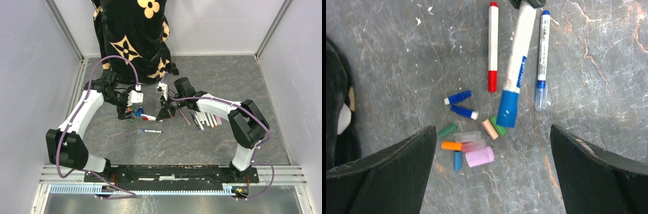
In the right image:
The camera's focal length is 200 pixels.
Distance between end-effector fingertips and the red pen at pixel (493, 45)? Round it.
6 inches

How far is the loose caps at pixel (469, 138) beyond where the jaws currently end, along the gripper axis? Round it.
3 inches

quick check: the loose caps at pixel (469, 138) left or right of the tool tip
left

